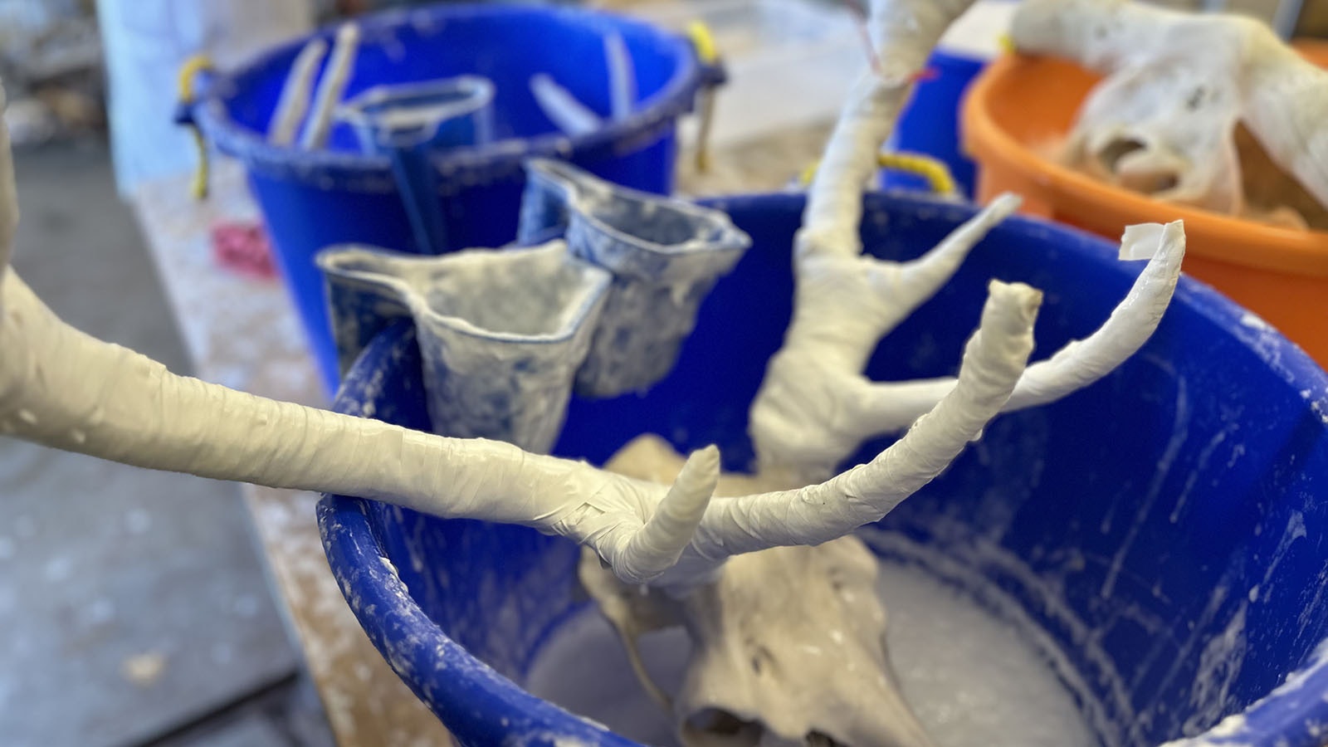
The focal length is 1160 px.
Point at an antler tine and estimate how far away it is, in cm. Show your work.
Location: (889, 466)
Edge pixels: (661, 585), (1040, 300)
Apparent size = sqrt((1040 - 661)^2 + (585 - 300)^2) = 474 px
Actual size ≈ 18.0 cm
Depth = focal length * actual size / apparent size = 1160 * 18.0 / 474 = 44.1 cm
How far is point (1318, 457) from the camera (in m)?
0.524
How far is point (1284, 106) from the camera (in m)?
0.646
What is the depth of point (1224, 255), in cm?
63.5
